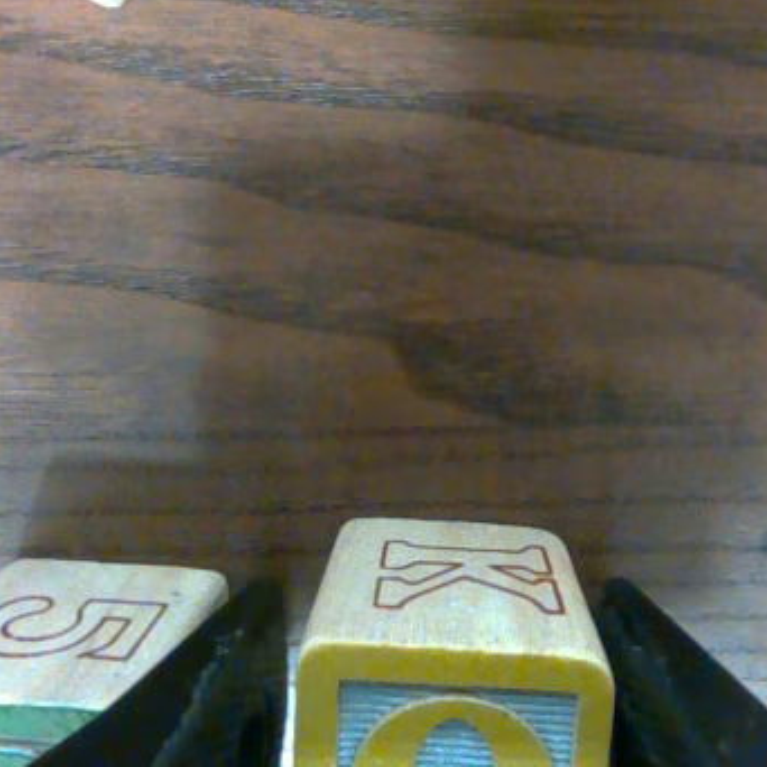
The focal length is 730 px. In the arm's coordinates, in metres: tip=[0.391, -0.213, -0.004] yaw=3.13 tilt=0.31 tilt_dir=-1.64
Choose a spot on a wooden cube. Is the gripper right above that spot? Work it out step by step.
Wooden cube: at (454, 673)
Where the gripper would land: (424, 622)
Gap right in the picture ≈ 0.002 m
Gap up in the picture ≈ 0.008 m, ignoring height (the point only appears below the landing spot because of the viewpoint)
Picture right, in the arm's axes = (cos(yaw), sin(yaw)) = (cos(3.13), sin(3.13)) = (-1.000, 0.012)
Picture up, in the arm's axes = (-sin(yaw), cos(yaw)) = (-0.012, -1.000)
Move = gap right × picture right + gap up × picture up = 0.002 × (-1.000, 0.012) + 0.008 × (-0.012, -1.000) = (-0.002, -0.008) m
Target = tip + move = (0.391, -0.213) + (-0.002, -0.008) = (0.389, -0.221) m
Distance to move = √((-0.002)² + (-0.008)²) = 0.008 m
Lined up (within 0.02 m)? 0.008 < 0.02, so yes
